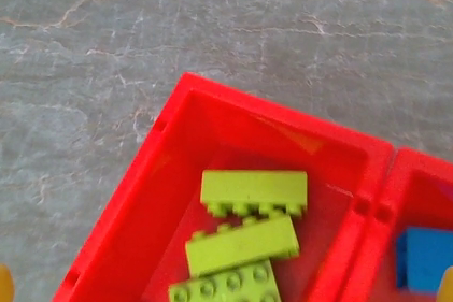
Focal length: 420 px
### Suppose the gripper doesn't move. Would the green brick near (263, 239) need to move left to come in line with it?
Yes.

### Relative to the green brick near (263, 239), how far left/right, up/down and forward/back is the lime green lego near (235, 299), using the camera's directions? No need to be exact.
0.02 m left, then 0.04 m down, then 0.00 m forward.

